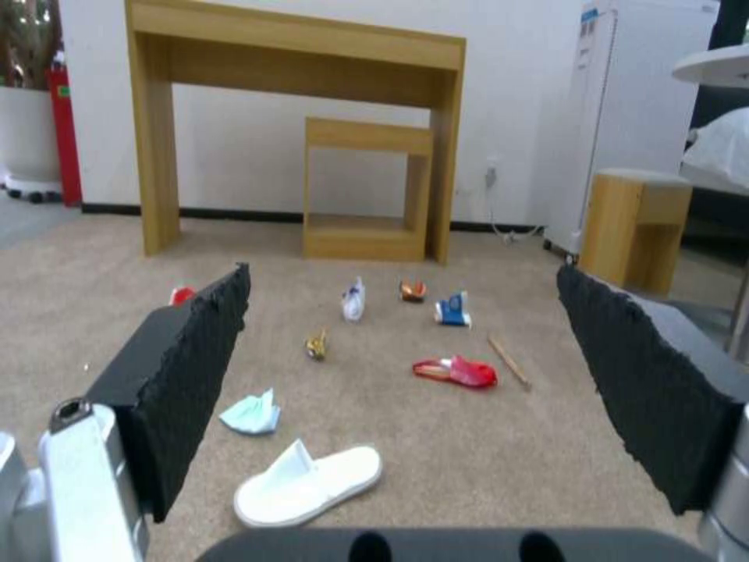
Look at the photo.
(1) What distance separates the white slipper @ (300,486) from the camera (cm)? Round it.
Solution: 63 cm.
